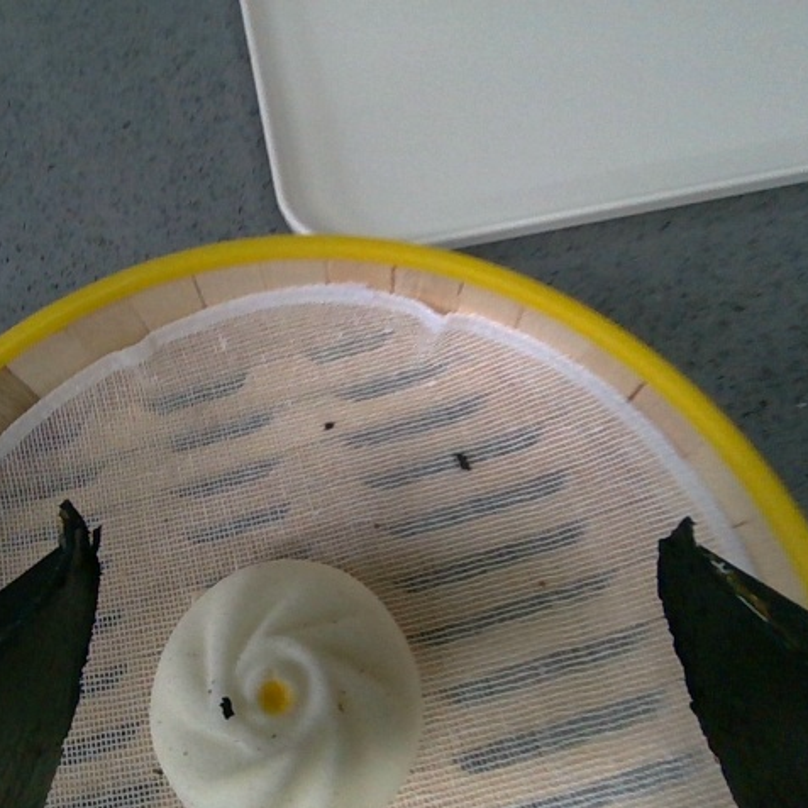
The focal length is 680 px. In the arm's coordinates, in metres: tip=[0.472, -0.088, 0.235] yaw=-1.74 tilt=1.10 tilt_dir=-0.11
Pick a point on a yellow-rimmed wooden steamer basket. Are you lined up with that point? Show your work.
Yellow-rimmed wooden steamer basket: at (404, 415)
Spot straight below the gripper: (374, 636)
Gap right in the image ≈ 0.009 m
Gap up in the image ≈ 0.063 m
Image right, in the arm's axes = (cos(yaw), sin(yaw)) = (cos(-1.74), sin(-1.74)) = (-0.168, -0.986)
Image up, in the arm's axes = (-sin(yaw), cos(yaw)) = (0.986, -0.168)
Move = gap right × image right + gap up × image up = 0.009 × (-0.168, -0.986) + 0.063 × (0.986, -0.168) = (0.061, -0.019) m
Goal = tip + move = (0.472, -0.088) + (0.061, -0.019) = (0.533, -0.107) m
Distance to move = √(0.061² + (-0.019)²) = 0.064 m
Lined up (within 0.02 m)? 0.064 ≥ 0.02, so no
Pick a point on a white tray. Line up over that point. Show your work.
White tray: at (456, 122)
Spot straight below the gripper: (374, 636)
Gap right in the image ≈ 0.038 m
Gap up in the image ≈ 0.198 m
Image right, in the arm's axes = (cos(yaw), sin(yaw)) = (cos(-1.74), sin(-1.74)) = (-0.168, -0.986)
Image up, in the arm's axes = (-sin(yaw), cos(yaw)) = (0.986, -0.168)
Move = gap right × image right + gap up × image up = 0.038 × (-0.168, -0.986) + 0.198 × (0.986, -0.168) = (0.189, -0.071) m
Goal = tip + move = (0.472, -0.088) + (0.189, -0.071) = (0.661, -0.159) m
Distance to move = √(0.189² + (-0.071)²) = 0.202 m
Lined up before moving (within 0.02 m)? 0.202 ≥ 0.02, so no
